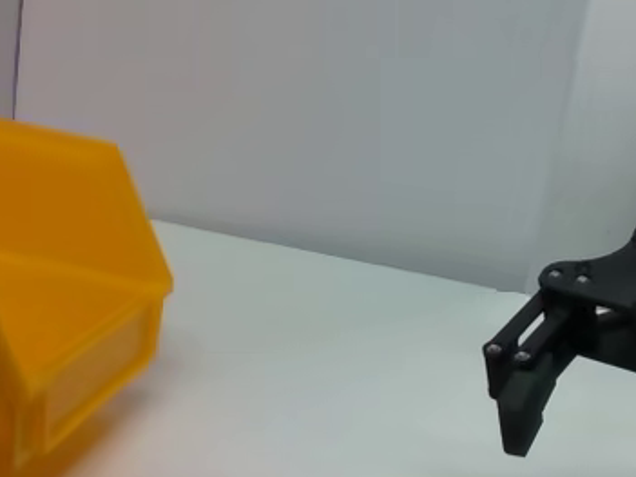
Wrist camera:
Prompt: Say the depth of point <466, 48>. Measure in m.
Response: 0.786 meters

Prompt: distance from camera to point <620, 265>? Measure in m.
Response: 0.378 meters

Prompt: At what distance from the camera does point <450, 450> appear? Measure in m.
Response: 0.532 meters

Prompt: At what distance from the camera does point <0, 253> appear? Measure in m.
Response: 0.525 meters

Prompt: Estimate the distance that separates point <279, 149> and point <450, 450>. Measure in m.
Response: 0.348 meters

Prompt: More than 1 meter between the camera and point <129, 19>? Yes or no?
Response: No

